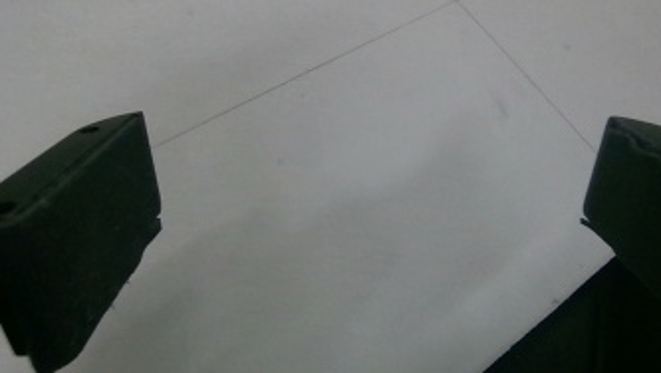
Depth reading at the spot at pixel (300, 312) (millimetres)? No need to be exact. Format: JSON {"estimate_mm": 121}
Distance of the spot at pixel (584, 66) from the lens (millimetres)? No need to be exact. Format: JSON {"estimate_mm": 163}
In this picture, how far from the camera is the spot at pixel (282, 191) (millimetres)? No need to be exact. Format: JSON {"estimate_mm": 133}
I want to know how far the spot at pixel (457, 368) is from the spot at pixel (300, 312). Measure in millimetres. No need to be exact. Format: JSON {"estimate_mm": 46}
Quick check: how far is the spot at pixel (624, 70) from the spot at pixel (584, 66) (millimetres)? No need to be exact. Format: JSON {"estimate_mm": 17}
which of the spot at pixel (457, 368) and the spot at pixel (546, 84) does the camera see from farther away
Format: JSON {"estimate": "spot at pixel (546, 84)"}
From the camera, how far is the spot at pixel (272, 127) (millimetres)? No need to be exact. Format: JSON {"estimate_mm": 141}
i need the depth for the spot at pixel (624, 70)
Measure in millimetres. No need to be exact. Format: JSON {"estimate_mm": 164}
